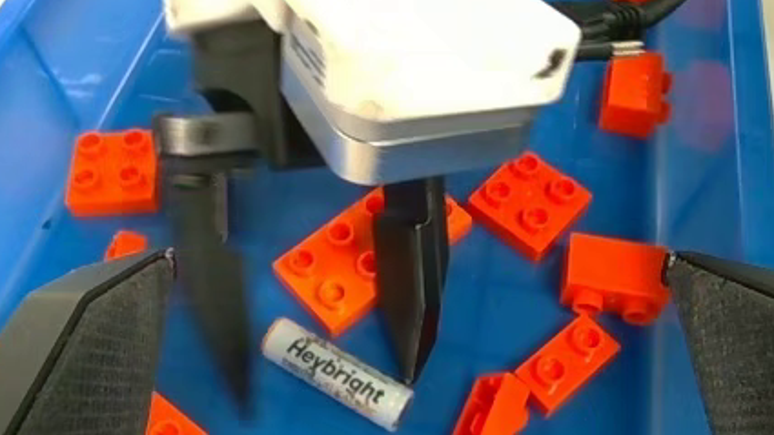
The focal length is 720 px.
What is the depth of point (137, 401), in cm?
8.5
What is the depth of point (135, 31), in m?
0.285
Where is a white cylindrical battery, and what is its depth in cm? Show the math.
Position in the image: (377, 397)
Endpoints: (266, 334), (404, 412)
Span in pixels = √((404 − 266)² + (412 − 334)²) = 159 px
Actual span ≈ 4.6 cm
Distance from the camera = focal length × actual span / span in pixels = 720 × 4.6 / 159 = 20.8 cm
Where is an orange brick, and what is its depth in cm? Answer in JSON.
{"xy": [113, 162], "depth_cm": 25.0}
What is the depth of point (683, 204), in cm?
21.8
